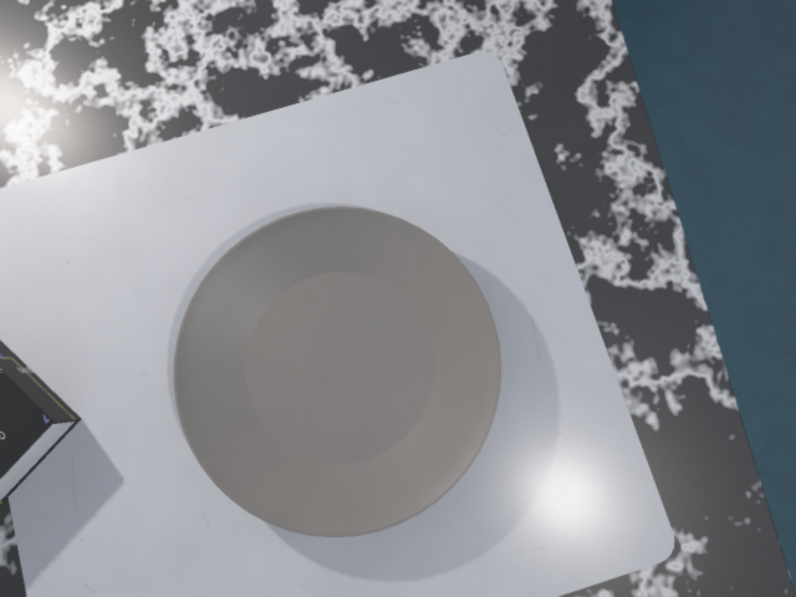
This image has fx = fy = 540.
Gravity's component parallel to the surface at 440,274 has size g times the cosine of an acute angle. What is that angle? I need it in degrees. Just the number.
65
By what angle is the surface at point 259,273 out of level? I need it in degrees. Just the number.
24
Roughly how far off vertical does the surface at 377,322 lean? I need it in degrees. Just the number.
90
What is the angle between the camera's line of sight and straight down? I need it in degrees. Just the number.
9
